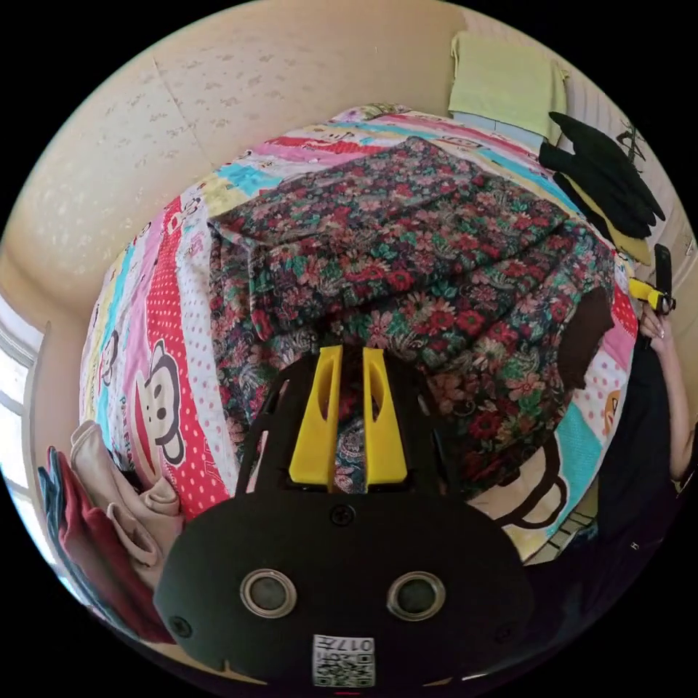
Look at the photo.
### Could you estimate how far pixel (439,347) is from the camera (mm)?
~149mm

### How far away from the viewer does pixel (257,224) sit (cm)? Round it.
~27cm

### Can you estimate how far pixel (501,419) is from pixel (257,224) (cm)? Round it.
~39cm

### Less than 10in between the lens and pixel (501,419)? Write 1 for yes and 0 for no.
1

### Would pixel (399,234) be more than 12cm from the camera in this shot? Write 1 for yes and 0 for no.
1

